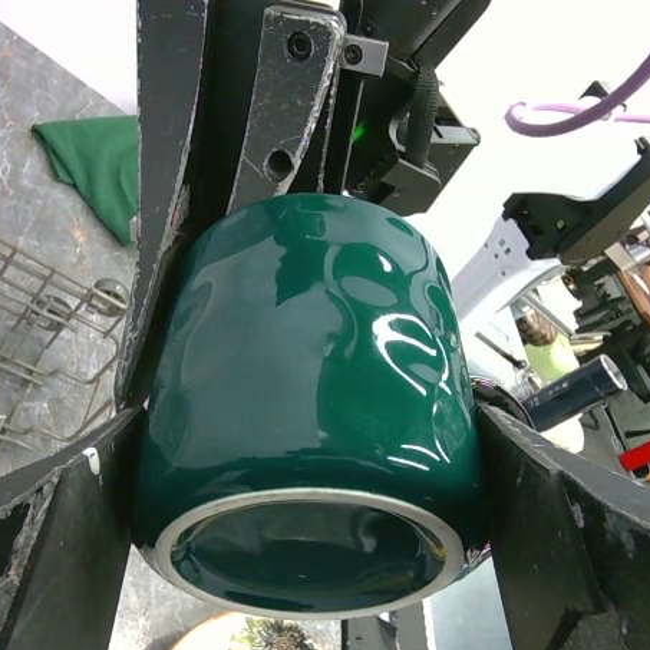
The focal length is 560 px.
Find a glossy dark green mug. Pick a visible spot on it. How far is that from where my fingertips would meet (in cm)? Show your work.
Where the fingertips would meet: pixel (311, 416), depth: about 14.9 cm
Glossy dark green mug: pixel (312, 481), depth: about 10.3 cm
Forward = object depth - fingertip depth = 10.3 - 14.9 = -4.6 cm
Right of the fingertips: about 0.1 cm
Down from the fingertips: about 0.6 cm
Distance = sqrt(forward^2 + right^2 + down^2) = sqrt((-4.6)^2 + 0.1^2 + 0.6^2) = 4.6 cm
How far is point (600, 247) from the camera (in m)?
0.486
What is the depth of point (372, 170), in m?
0.285
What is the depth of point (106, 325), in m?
0.542
